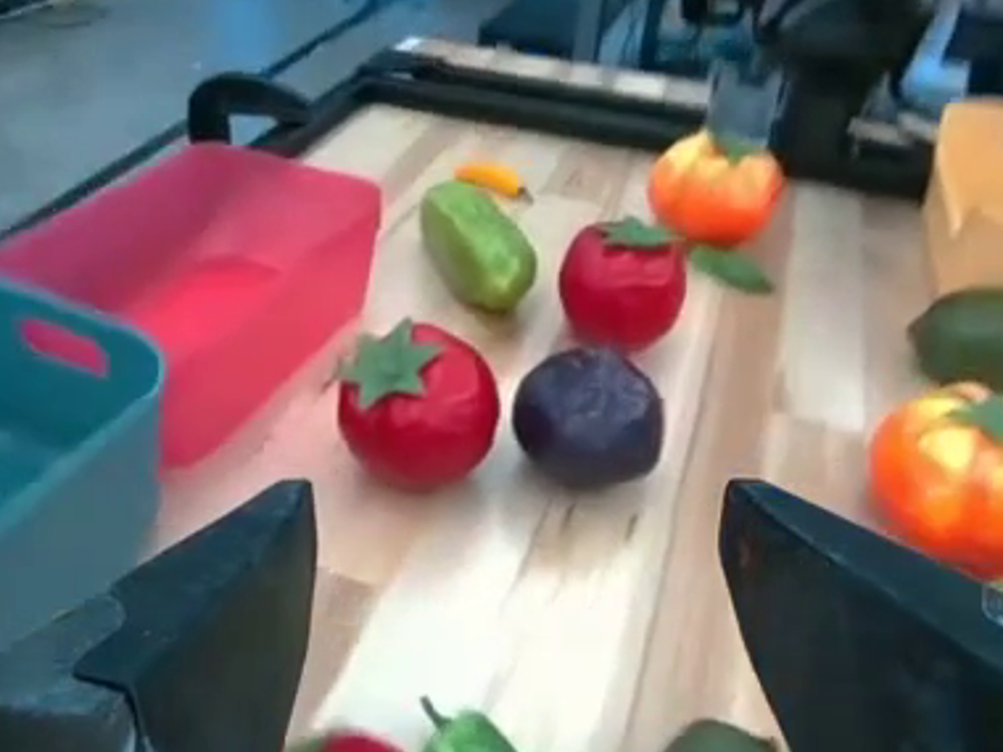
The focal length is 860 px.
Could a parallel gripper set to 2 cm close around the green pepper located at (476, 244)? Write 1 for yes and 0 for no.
0

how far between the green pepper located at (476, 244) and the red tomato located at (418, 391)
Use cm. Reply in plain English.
The segment joining the green pepper located at (476, 244) and the red tomato located at (418, 391) has a length of 15.9 cm.

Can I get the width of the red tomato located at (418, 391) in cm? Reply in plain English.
The estimated width of the red tomato located at (418, 391) is 6.5 cm.

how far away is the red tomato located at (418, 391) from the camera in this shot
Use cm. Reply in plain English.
The depth of the red tomato located at (418, 391) is 33.0 cm.

